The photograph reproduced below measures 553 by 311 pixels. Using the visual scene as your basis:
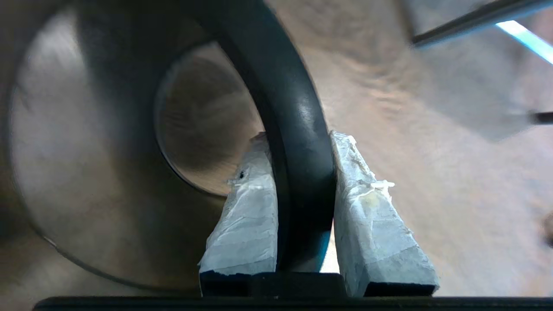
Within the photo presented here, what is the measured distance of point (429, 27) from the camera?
0.70 m

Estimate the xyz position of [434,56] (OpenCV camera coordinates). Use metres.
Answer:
(0.405, -0.256, 0.712)

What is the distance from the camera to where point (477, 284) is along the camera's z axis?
2.302ft

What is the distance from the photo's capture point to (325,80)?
0.61 m

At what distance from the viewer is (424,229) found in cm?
66.9

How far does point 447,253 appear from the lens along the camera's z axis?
0.68m

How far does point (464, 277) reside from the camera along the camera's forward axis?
690 millimetres

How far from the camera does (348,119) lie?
63.6 cm

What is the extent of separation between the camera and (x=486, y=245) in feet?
2.32

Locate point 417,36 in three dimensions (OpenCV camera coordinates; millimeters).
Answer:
(349, -300, 691)

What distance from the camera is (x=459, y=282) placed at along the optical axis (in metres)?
0.69

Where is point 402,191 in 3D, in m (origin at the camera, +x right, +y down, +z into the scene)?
(0.303, 0.088, 0.675)
